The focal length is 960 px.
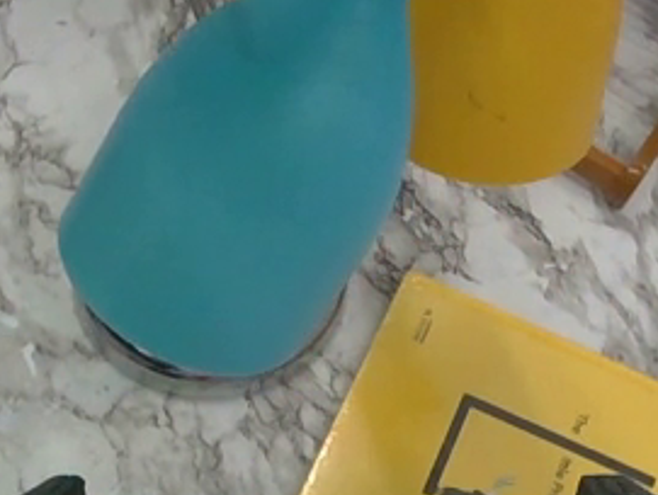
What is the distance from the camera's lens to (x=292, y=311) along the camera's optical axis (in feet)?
0.88

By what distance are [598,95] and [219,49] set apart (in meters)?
0.16

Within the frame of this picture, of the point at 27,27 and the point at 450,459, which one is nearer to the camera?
the point at 450,459

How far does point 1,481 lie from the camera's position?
0.46 meters

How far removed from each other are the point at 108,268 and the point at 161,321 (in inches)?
0.78

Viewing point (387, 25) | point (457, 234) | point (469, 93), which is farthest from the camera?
point (457, 234)

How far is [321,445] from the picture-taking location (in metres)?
0.48

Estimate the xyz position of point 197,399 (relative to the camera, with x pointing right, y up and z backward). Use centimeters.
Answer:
(-6.7, -7.9, -49.3)

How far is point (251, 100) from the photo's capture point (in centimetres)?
23.9

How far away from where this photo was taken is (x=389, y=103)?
24.7 centimetres

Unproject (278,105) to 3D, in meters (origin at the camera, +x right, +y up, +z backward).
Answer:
(-0.012, 0.033, -0.238)

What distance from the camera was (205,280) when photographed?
0.826ft

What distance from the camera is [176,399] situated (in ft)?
1.61

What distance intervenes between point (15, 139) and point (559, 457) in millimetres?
351

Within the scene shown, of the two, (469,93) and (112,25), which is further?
(112,25)

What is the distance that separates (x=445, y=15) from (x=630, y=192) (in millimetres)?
280

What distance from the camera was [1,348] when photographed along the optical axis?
49.8 centimetres

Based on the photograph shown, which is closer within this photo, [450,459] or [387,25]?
[387,25]

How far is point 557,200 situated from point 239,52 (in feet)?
1.22

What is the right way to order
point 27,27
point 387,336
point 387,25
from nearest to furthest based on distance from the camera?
1. point 387,25
2. point 387,336
3. point 27,27

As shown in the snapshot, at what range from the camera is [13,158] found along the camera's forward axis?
0.56 meters

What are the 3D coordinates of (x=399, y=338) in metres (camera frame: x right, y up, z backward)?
(0.038, -0.049, -0.506)

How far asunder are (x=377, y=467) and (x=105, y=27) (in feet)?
1.05
